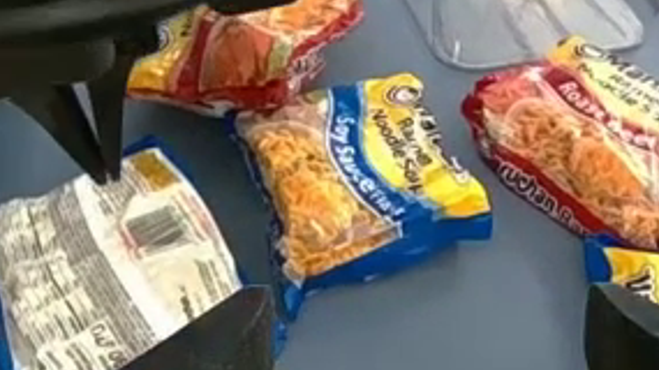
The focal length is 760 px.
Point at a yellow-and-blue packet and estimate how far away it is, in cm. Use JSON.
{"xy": [378, 200], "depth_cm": 34.4}
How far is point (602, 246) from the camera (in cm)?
34.3
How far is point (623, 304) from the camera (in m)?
0.096
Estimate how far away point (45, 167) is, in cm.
39.8
